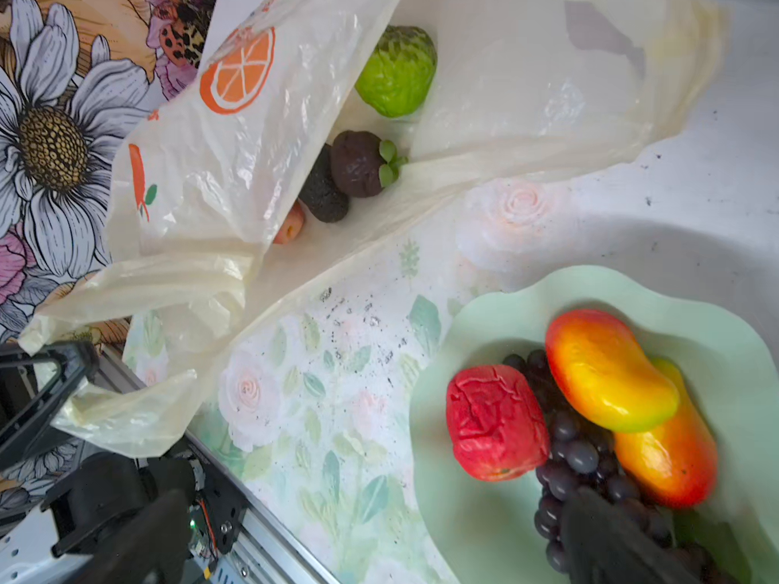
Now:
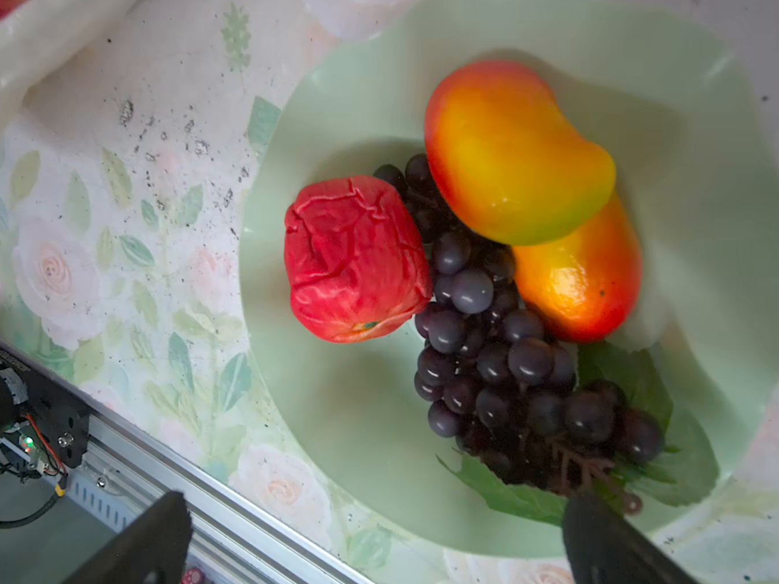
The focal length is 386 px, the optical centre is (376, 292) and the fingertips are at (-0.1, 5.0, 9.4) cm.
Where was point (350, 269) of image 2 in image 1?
[498, 432]
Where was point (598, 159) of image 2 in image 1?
[667, 387]
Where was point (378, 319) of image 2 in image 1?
[512, 467]
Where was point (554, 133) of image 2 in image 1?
[636, 367]
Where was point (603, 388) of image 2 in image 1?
[694, 549]
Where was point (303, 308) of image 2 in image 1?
[464, 453]
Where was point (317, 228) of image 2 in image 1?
[475, 400]
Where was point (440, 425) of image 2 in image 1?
[556, 561]
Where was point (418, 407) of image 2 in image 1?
[534, 545]
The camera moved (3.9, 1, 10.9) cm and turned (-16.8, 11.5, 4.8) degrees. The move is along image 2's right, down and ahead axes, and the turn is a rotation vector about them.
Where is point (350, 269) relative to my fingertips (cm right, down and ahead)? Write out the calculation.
In image 1: (498, 432)
Lens distortion: small
With the camera's turn undone = (498, 432) rotated by (16.8, -11.5, -4.8) degrees = (418, 303)
Parallax in x = 418 − 350 = 68 px
Pixels from centre = 418 − 376 = 42 px
Depth = (focal length × move right − pixels from centre × move ahead) / parallax = (386 × 3.9 − 42 × 10.9) / 68 = (1505.4 − 457.8) / 68 = 1047.6 / 68 = 15.4 cm
Right of the camera = (x − centre x) × depth / focal length = (350 − 376) × 15.4 / 386 = -1.0 cm
Down from the camera = (y − centre y) × depth / focal length = (269 − 292) × 15.4 / 386 = -0.9 cm
From the fingertips = (right, down, depth) − fingertips = (-1.0, -0.9, 15.4) − (-0.1, 5.0, 9.4) = (-0.9, -5.9, 6.0) cm
Between the fingers? no
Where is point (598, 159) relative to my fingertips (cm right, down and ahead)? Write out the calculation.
In image 1: (667, 387)
Lens distortion: small, but non-square pixels can throw off triangulation
Estimated depth ≈ 12.3 cm
Right of the camera ≈ 7.1 cm
Down from the camera ≈ -4.0 cm
From the fingertips = (right, down, depth) − fingertips = (7.1, -4.0, 12.3) − (-0.1, 5.0, 9.4) = (7.2, -9.0, 2.9) cm
Between the fingers? no
